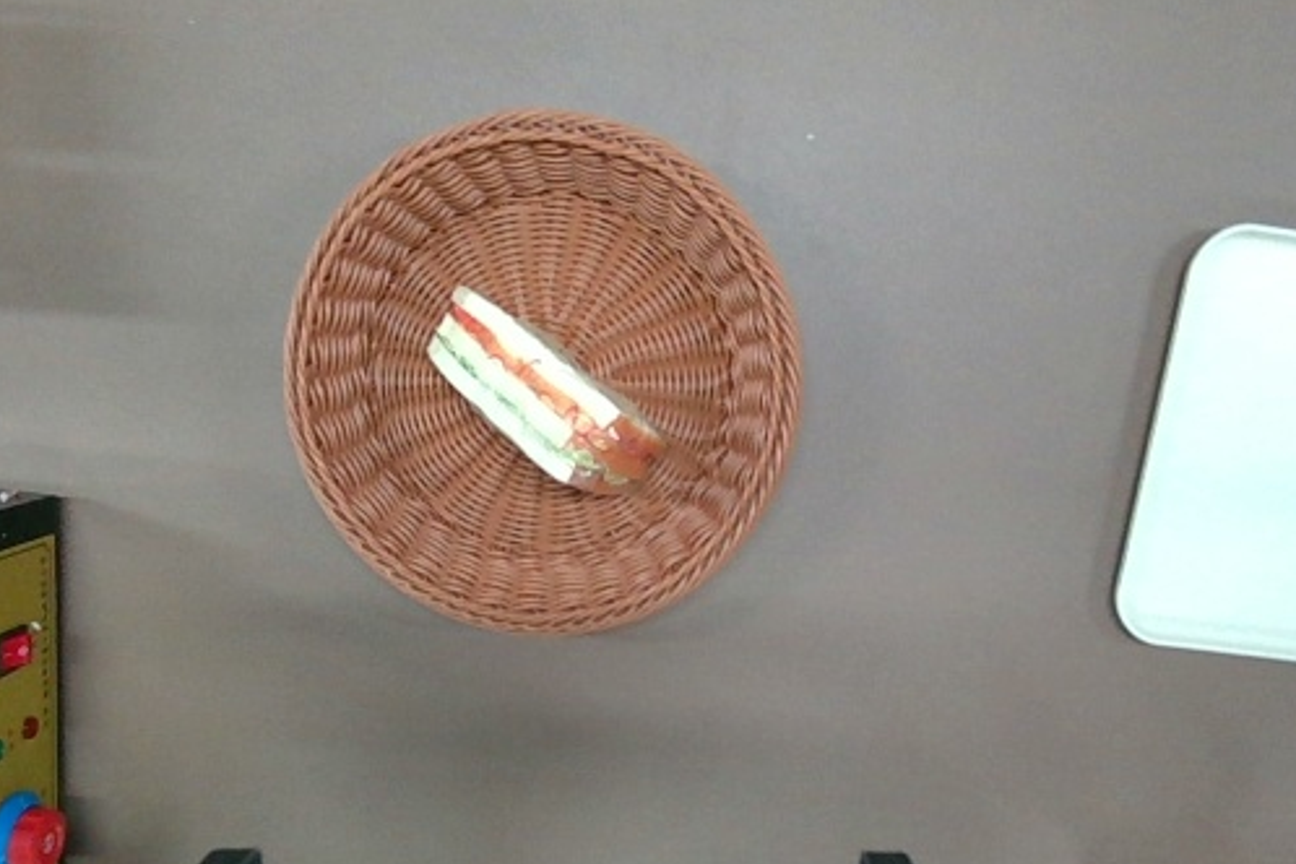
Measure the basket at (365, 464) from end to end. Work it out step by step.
Actual size ≈ 29.2 cm
Edges: (357, 188), (727, 558)
Size in the image = sqrt((727 - 357)^2 + (558 - 188)^2) = 523 px
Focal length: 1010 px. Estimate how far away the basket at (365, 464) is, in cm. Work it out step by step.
Distance = focal length * actual size / size in the image = 1010 * 29.2 / 523 = 56.4 cm
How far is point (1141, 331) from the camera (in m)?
0.624
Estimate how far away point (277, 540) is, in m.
0.640
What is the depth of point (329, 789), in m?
0.673
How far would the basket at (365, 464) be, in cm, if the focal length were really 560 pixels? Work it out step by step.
Distance = focal length * actual size / size in the image = 560 * 29.2 / 523 = 31.3 cm
